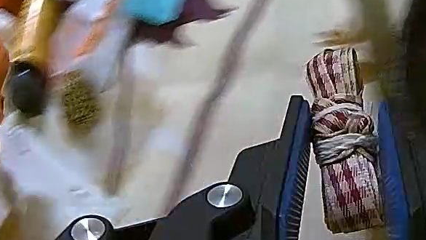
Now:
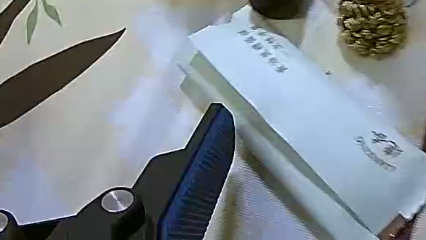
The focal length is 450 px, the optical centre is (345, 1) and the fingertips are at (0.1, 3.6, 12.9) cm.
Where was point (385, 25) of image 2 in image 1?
[79, 108]
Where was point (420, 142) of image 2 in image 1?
[104, 189]
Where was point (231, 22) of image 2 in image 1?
[3, 125]
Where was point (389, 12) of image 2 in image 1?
[79, 100]
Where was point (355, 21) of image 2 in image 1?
[62, 110]
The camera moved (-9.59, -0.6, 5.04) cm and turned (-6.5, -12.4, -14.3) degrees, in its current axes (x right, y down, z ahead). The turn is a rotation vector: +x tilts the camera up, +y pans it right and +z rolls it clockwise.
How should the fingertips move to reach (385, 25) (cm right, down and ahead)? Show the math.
Same point in image 1: (79, 108)
Lens distortion: too large to triangulate
Depth by eye ≈ 14.2 cm
Right of the camera = (x − centre x) × depth ÷ focal length = (385 − 345) × 14.2 ÷ 450 = 1.3 cm
Down from the camera = (y − centre y) × depth ÷ focal length = (25 − 1) × 14.2 ÷ 450 = 0.8 cm
From the fingertips = (right, down, depth) − fingertips = (1.3, 0.8, 14.2) − (0.1, 3.6, 12.9) = (1.2, -2.8, 1.3) cm
Between the fingers? no
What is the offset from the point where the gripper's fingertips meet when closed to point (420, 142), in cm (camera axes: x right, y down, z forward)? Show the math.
Same point in image 1: (104, 189)
Lens distortion: too large to triangulate
Depth by eye ≈ 12.5 cm
Right of the camera ≈ 2.2 cm
Down from the camera ≈ 4.1 cm
From the fingertips = (right, down, depth) − fingertips = (2.2, 4.1, 12.5) − (0.1, 3.6, 12.9) = (2.1, 0.5, -0.4) cm
Between the fingers? maybe
